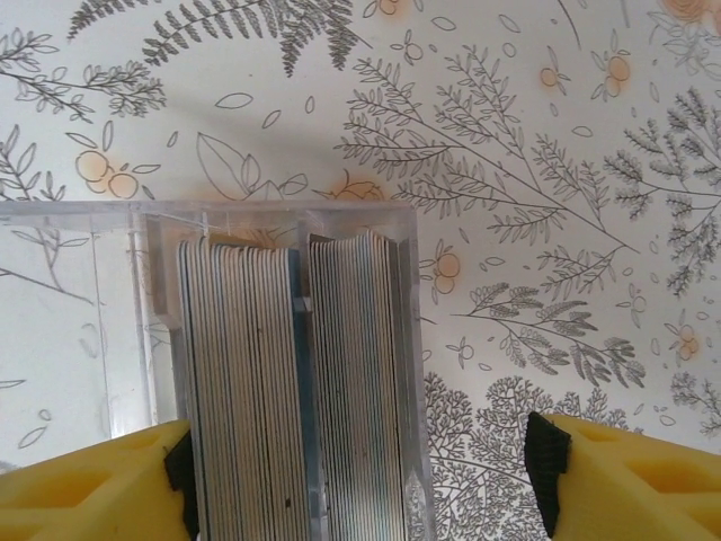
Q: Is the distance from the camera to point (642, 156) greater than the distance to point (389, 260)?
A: Yes
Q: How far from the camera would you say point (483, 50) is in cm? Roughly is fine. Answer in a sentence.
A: It's 18 cm away.
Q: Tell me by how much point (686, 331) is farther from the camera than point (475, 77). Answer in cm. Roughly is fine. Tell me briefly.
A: Close to 4 cm.
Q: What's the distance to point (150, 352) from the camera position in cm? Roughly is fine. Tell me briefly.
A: Somewhere near 14 cm.
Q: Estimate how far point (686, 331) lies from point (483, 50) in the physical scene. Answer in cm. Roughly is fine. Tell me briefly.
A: Around 17 cm.
